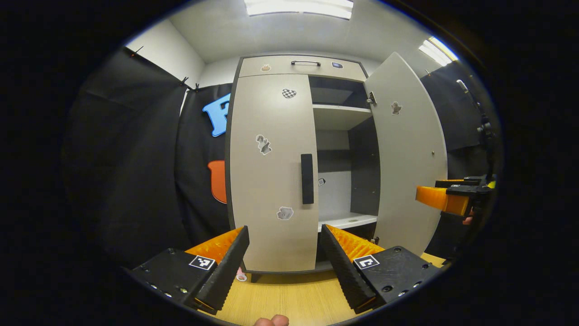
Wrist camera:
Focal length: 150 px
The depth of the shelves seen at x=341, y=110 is 42.3 cm.
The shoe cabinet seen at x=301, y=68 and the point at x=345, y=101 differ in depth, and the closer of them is the shoe cabinet seen at x=301, y=68.
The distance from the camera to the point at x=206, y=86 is 83.9 cm.
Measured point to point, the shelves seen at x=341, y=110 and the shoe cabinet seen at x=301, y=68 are 23.4 cm apart.
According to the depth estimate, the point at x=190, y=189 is 71.4 cm from the camera.
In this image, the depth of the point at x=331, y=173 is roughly 69.1 cm.
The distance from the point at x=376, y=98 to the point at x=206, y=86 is 113.0 cm.
